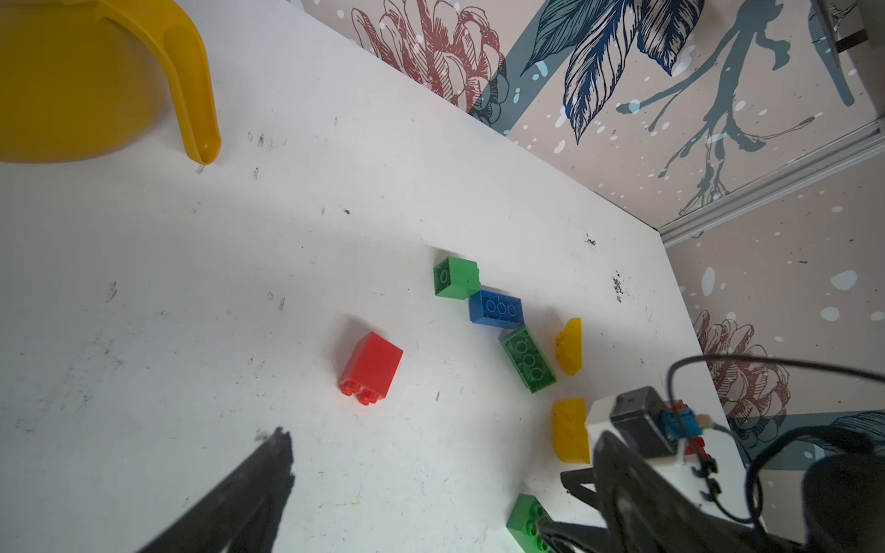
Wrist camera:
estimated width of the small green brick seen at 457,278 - 0.05m
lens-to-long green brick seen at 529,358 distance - 0.35m
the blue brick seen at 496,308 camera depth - 0.35m
